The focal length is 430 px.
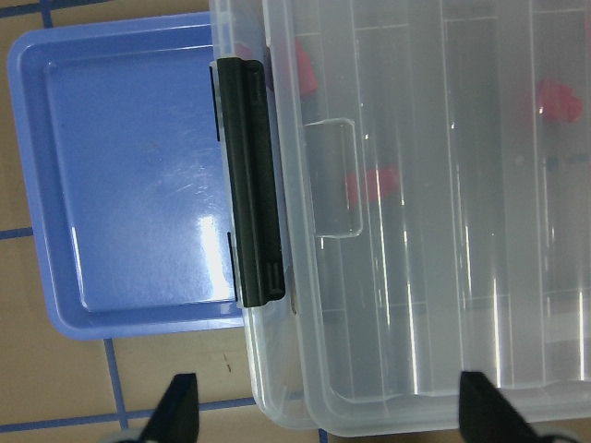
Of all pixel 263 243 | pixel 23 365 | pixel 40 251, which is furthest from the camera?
pixel 23 365

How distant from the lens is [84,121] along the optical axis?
473 mm

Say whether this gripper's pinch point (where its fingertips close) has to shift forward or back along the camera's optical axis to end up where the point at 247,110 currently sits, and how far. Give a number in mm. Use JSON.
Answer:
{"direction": "forward", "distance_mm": 143}

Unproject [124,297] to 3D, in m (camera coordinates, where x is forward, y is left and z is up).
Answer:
(0.496, 0.203, -0.089)

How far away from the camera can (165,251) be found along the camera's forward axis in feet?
1.604

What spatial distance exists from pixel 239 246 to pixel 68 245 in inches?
10.99

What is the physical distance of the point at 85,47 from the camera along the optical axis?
0.452 m

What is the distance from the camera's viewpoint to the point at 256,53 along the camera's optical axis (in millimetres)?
332

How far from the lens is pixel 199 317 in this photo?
47.8 centimetres

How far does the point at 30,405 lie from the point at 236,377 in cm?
25.5

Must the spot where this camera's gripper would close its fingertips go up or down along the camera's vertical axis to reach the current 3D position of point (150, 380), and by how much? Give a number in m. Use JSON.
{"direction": "down", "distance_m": 0.132}

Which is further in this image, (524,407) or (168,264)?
(168,264)

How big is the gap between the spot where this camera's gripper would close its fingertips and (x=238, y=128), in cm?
19.5

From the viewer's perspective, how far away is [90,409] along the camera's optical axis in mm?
516

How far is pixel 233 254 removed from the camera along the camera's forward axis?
0.324 meters

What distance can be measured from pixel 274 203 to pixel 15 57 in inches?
13.58

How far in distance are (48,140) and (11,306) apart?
20.3cm

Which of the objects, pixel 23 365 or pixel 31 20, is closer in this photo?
pixel 31 20

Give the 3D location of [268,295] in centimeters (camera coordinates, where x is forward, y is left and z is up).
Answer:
(32.0, 2.3, -5.6)

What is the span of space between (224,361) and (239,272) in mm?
234

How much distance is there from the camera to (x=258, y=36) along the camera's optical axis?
14.08 inches

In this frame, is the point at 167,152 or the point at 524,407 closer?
the point at 524,407

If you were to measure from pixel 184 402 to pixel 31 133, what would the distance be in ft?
1.447

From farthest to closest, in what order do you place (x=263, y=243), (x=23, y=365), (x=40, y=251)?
1. (x=23, y=365)
2. (x=40, y=251)
3. (x=263, y=243)

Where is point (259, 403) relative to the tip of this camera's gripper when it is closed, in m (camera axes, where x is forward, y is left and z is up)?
(0.169, 0.043, -0.082)

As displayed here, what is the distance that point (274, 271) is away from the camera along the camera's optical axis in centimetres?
32.1

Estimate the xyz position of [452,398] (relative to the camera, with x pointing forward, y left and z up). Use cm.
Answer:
(33.9, -12.1, -14.1)
